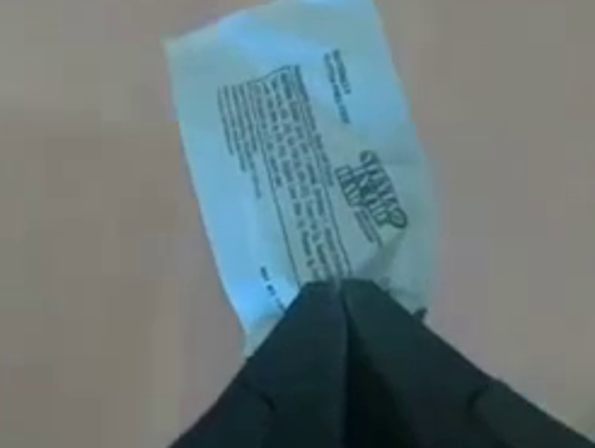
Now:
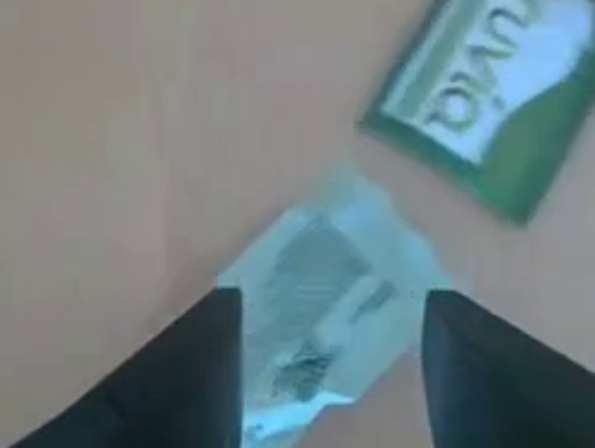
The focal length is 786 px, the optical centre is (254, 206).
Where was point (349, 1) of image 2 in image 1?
out of view
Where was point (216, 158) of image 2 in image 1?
out of view
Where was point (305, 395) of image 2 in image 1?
out of view
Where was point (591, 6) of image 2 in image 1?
out of view
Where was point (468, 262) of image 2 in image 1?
out of view
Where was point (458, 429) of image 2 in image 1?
on the gripper
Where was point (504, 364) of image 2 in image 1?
on the gripper
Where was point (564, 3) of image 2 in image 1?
out of view
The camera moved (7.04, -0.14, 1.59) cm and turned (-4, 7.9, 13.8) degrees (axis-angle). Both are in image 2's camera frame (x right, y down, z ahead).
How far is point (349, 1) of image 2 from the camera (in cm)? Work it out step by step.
Match in image 1: out of view, so can't triangulate
Depth by eye ~ 16.3 cm
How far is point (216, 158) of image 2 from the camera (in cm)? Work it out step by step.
Match in image 1: out of view, so can't triangulate
Depth by eye ~ 15.4 cm
